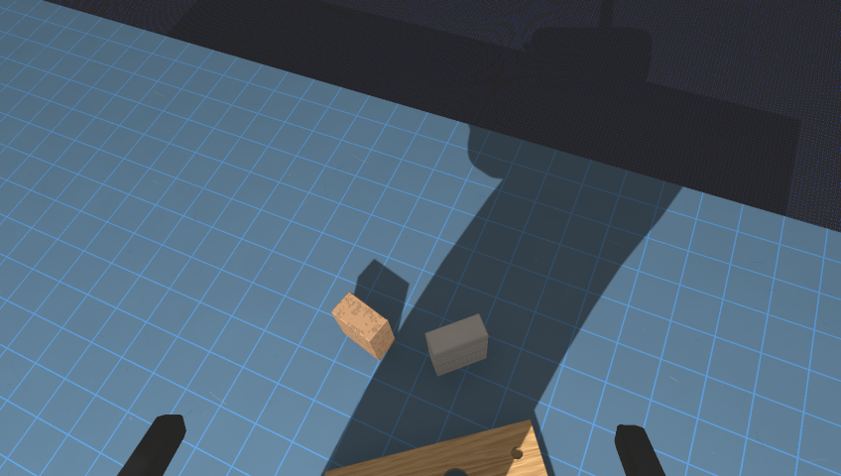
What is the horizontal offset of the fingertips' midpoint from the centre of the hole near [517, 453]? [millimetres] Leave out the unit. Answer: 59
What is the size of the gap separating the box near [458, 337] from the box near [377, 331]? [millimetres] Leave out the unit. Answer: 31
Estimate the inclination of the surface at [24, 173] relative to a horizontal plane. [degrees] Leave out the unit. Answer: 0
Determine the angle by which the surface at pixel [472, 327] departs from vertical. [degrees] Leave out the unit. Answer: 90
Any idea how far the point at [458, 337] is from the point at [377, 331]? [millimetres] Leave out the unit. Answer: 61
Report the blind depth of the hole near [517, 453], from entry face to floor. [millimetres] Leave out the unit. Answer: 9
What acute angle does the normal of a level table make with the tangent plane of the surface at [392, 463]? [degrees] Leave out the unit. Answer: 90
